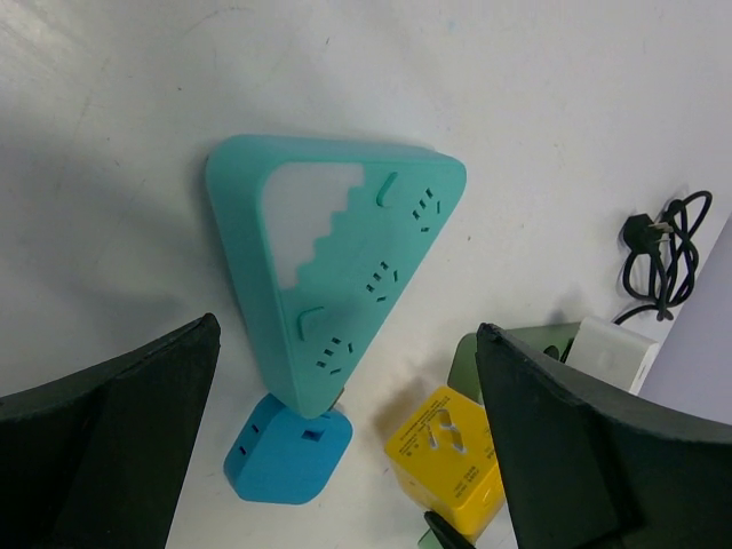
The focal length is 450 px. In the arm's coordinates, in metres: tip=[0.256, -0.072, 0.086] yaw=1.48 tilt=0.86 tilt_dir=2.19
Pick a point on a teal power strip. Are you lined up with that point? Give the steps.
Teal power strip: at (313, 325)
Where the gripper would land if lowered straight down: (291, 299)
Gap right in the picture ~ 0.013 m
Gap up in the picture ~ -0.017 m
Picture right, in the arm's axes = (cos(yaw), sin(yaw)) = (cos(1.48), sin(1.48)) = (0.091, 0.996)
Picture up, in the arm's axes = (-sin(yaw), cos(yaw)) = (-0.996, 0.091)
Move = gap right * picture right + gap up * picture up = 0.013 * (0.091, 0.996) + (-0.017) * (-0.996, 0.091) = (0.018, 0.011) m
Target = tip + move = (0.256, -0.072) + (0.018, 0.011) = (0.274, -0.061) m
Length of the move = sqrt(0.018**2 + 0.011**2) = 0.021 m
Lined up (within 0.02 m)? 0.021 >= 0.02, so no
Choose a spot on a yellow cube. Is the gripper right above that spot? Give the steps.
Yellow cube: at (440, 452)
Where the gripper would land if lowered straight down: (291, 299)
Gap right in the picture ~ 0.090 m
Gap up in the picture ~ -0.121 m
Picture right, in the arm's axes = (cos(yaw), sin(yaw)) = (cos(1.48), sin(1.48)) = (0.091, 0.996)
Picture up, in the arm's axes = (-sin(yaw), cos(yaw)) = (-0.996, 0.091)
Move = gap right * picture right + gap up * picture up = 0.090 * (0.091, 0.996) + (-0.121) * (-0.996, 0.091) = (0.129, 0.079) m
Target = tip + move = (0.256, -0.072) + (0.129, 0.079) = (0.385, 0.007) m
Length of the move = sqrt(0.129**2 + 0.079**2) = 0.151 m
Lined up (within 0.02 m)? 0.151 >= 0.02, so no
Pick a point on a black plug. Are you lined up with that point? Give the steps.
Black plug: at (642, 231)
Where the gripper would land if lowered straight down: (291, 299)
Gap right in the picture ~ 0.424 m
Gap up in the picture ~ -0.046 m (measured parallel to the ground, though from here the point appears above the landing spot)
Picture right, in the arm's axes = (cos(yaw), sin(yaw)) = (cos(1.48), sin(1.48)) = (0.091, 0.996)
Picture up, in the arm's axes = (-sin(yaw), cos(yaw)) = (-0.996, 0.091)
Move = gap right * picture right + gap up * picture up = 0.424 * (0.091, 0.996) + (-0.046) * (-0.996, 0.091) = (0.084, 0.418) m
Target = tip + move = (0.256, -0.072) + (0.084, 0.418) = (0.340, 0.346) m
Length of the move = sqrt(0.084**2 + 0.418**2) = 0.426 m
Lined up (within 0.02 m)? 0.426 >= 0.02, so no
